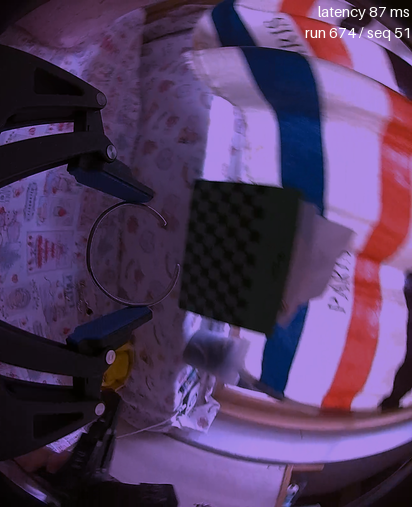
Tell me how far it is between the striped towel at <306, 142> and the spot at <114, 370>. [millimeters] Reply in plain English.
Best guess: 481 mm.

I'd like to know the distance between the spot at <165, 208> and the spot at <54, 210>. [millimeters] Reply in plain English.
That's roughly 157 mm.

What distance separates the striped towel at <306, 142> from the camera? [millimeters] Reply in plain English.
I'd say 187 mm.

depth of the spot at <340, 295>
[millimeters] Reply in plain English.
The camera is 252 mm from the spot at <340, 295>.

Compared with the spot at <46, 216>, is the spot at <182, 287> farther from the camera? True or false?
True

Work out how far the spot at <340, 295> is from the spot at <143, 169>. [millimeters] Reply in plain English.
Estimated: 383 mm.

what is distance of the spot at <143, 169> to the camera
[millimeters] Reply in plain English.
Estimated at 286 mm.

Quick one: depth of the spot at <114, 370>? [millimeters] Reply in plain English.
Estimated at 296 mm.

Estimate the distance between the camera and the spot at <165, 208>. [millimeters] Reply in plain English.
Around 276 mm.

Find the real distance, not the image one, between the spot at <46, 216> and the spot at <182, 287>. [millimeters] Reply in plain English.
approx 199 mm

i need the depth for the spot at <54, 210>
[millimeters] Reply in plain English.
Around 183 mm.

